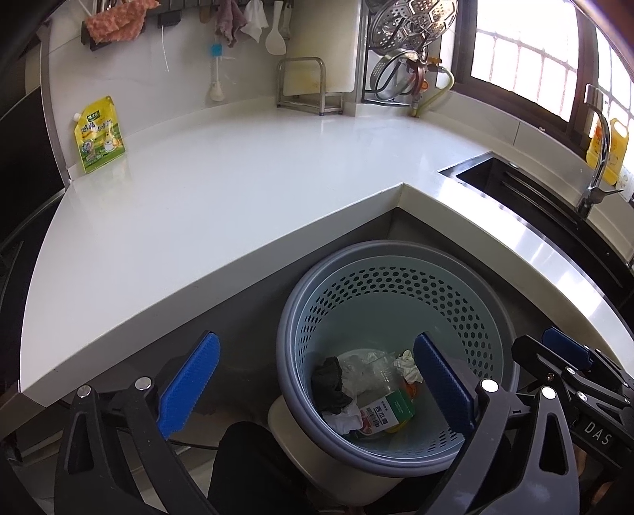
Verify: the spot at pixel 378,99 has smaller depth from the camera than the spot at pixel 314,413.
no
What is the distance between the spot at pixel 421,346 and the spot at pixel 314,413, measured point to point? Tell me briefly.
11.3 cm or so.
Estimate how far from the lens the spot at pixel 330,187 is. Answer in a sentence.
It's 25.8 cm away.
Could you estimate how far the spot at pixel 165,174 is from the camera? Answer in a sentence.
The depth is 29.5 cm.
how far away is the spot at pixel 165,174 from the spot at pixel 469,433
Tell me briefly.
About 41.4 cm.
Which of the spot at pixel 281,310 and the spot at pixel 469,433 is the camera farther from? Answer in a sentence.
I think the spot at pixel 281,310.
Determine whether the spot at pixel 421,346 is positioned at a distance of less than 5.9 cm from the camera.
no
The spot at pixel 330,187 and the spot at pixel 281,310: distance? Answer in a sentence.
They're about 15.0 cm apart.
